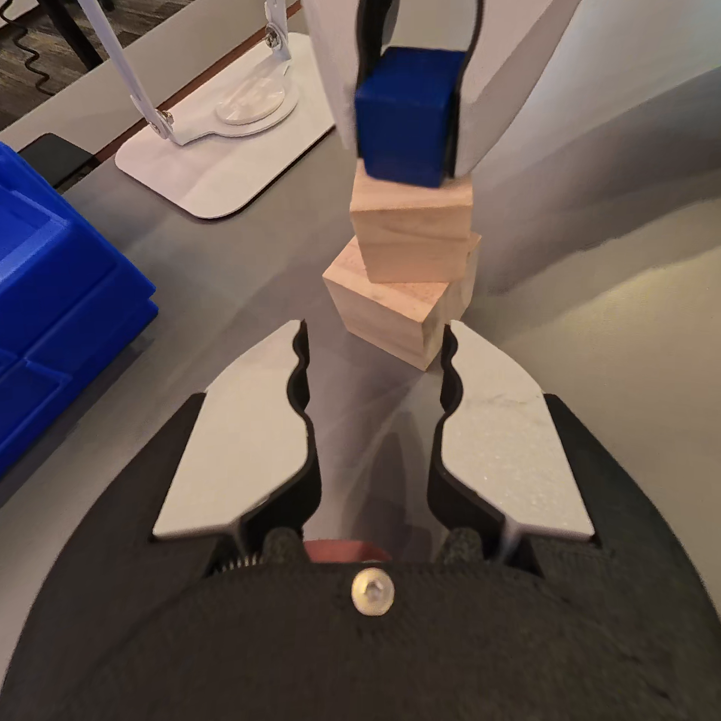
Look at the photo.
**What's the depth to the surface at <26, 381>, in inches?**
6.7 inches

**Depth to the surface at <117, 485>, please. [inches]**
2.8 inches

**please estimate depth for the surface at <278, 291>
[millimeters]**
218 millimeters

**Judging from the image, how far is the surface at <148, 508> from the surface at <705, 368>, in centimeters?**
21.4 centimeters

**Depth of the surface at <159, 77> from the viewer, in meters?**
0.372 meters

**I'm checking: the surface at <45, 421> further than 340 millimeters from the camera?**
No

